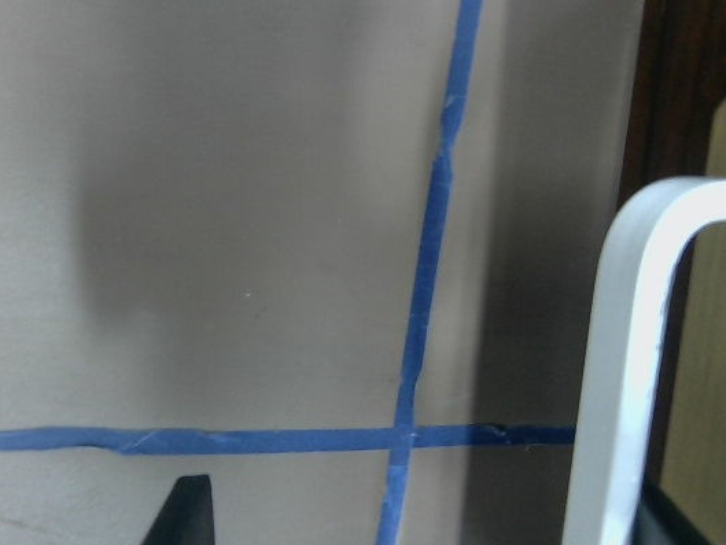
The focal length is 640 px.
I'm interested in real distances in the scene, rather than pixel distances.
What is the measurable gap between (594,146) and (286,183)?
0.481ft

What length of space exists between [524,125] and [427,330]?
0.328ft

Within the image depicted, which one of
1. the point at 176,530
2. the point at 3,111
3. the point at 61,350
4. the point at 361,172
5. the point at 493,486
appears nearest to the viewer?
the point at 176,530

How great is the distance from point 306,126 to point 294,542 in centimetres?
17.9

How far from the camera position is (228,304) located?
0.25m

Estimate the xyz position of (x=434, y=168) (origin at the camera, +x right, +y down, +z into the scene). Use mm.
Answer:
(30, -44, 270)

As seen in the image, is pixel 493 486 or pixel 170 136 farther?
pixel 493 486

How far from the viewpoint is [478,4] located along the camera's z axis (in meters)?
0.26

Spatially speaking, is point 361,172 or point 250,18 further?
point 361,172

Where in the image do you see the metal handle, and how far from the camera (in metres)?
(616,380), 0.153 metres

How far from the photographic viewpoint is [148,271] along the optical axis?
9.38 inches

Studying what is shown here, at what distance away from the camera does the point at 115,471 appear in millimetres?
248

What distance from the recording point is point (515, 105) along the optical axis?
277 millimetres

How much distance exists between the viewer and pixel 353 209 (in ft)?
0.86

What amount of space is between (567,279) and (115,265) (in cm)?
20.1

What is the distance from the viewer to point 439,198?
0.27m

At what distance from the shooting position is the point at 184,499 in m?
0.13

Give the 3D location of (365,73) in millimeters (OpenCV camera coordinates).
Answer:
(1, -79, 252)
